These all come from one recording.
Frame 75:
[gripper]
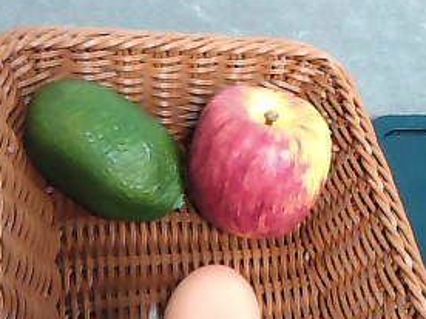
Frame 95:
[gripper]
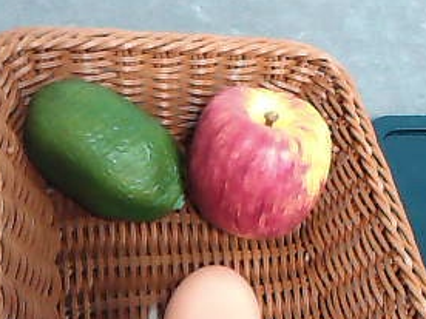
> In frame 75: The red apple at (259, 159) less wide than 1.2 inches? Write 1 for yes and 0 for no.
0
